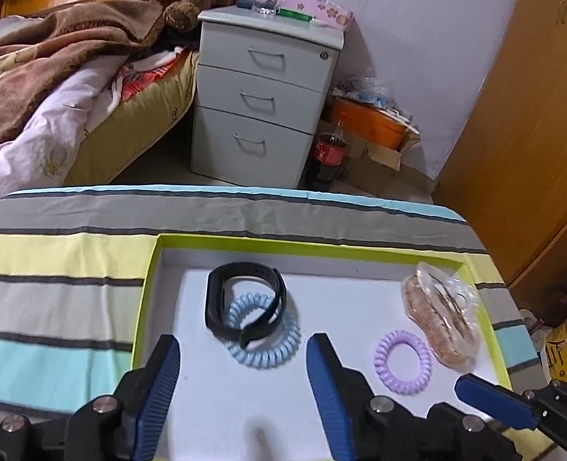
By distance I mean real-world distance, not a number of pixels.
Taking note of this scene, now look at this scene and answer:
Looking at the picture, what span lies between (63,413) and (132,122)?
71.1 centimetres

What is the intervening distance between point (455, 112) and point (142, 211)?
1383 mm

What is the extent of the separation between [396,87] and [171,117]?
0.913m

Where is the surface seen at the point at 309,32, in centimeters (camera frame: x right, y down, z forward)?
(8.7, -54.5, 76.8)

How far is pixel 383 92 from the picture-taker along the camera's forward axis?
3.822ft

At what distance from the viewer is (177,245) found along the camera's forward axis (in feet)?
0.730

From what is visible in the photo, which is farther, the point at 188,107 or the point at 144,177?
the point at 144,177

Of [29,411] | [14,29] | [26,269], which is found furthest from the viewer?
[14,29]

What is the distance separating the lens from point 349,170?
48.05 inches

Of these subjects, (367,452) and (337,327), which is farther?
(337,327)

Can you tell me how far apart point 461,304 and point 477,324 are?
0.074 feet

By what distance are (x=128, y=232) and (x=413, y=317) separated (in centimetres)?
25.2

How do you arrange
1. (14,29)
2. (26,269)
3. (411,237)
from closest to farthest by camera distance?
1. (26,269)
2. (411,237)
3. (14,29)

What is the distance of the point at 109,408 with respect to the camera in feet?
0.216

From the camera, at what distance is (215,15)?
737mm

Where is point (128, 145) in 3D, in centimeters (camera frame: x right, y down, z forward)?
(-37.0, -21.6, 70.2)

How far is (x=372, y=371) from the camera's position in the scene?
214 millimetres

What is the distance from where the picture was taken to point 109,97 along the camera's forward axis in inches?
24.66

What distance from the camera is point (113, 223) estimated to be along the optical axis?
250 millimetres

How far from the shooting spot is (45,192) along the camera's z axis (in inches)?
10.11

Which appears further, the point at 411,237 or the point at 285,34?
the point at 285,34

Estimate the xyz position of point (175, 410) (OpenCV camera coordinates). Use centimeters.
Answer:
(-6.2, 10.6, 16.1)

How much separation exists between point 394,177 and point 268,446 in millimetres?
1445
